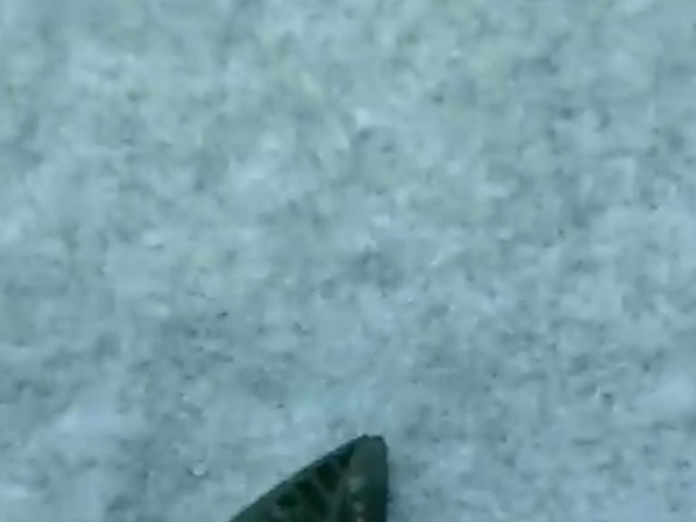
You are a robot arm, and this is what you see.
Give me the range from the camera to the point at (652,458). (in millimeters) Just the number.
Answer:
113
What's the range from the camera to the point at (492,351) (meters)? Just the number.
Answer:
0.115
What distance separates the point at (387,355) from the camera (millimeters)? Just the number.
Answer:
117
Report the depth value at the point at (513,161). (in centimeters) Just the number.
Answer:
11.5
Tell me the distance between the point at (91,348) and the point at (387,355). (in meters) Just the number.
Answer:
0.042
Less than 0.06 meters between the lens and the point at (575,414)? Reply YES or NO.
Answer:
NO
